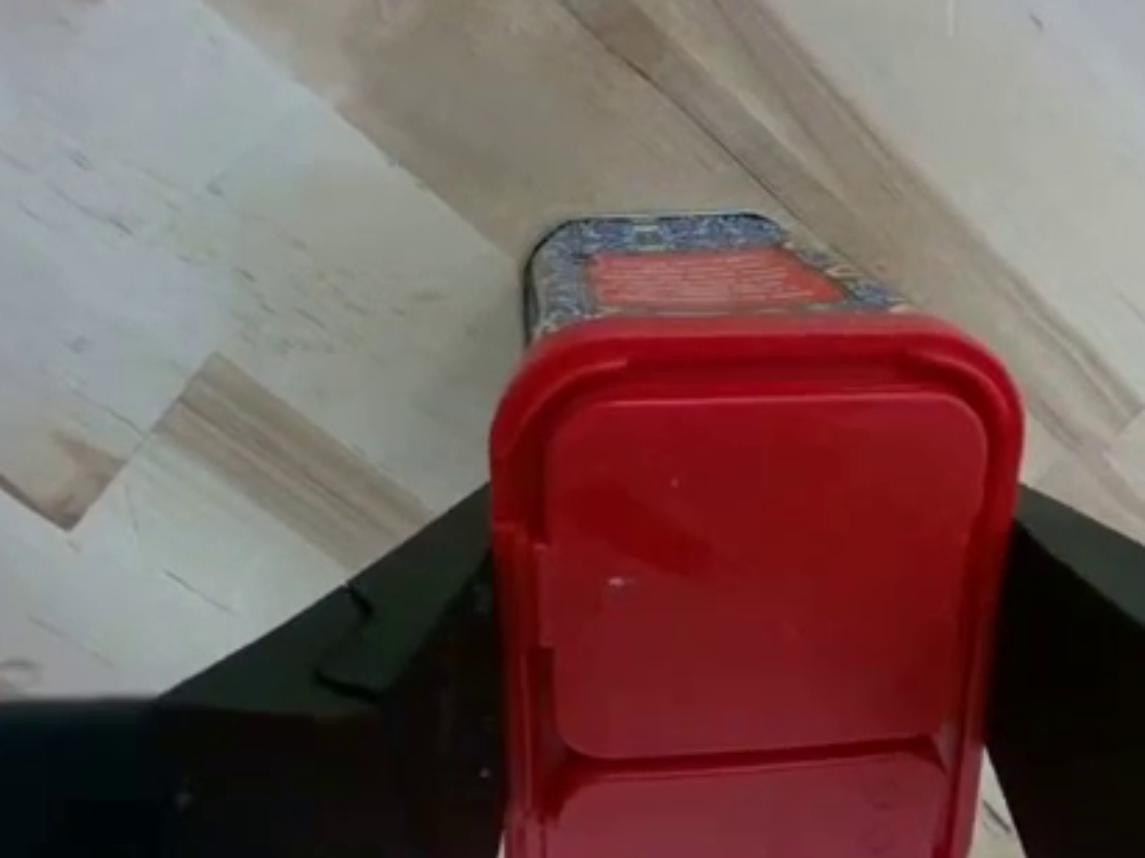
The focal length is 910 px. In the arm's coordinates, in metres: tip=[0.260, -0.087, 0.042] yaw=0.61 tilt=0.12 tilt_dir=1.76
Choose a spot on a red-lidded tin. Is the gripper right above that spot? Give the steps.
Red-lidded tin: pixel (750, 558)
Going straight down, the gripper lands at: (754, 511)
Error right in the picture ≈ -0.005 m
Error up in the picture ≈ 0.008 m (as if seen from straight overhead; perspective puts the point's pixel below the landing spot)
Picture right, in the arm's axes = (cos(yaw), sin(yaw)) = (cos(0.61), sin(0.61)) = (0.820, 0.573)
Picture up, in the arm's axes = (-sin(yaw), cos(yaw)) = (-0.573, 0.820)
Move = error right × picture right + error up × picture up = -0.005 × (0.820, 0.573) + 0.008 × (-0.573, 0.820) = (-0.009, 0.004) m
Goal = tip + move = (0.260, -0.087) + (-0.009, 0.004) = (0.251, -0.083) m
Distance to move = √((-0.009)² + 0.004²) = 0.010 m
Lined up (within 0.02 m)? 0.010 < 0.02, so yes
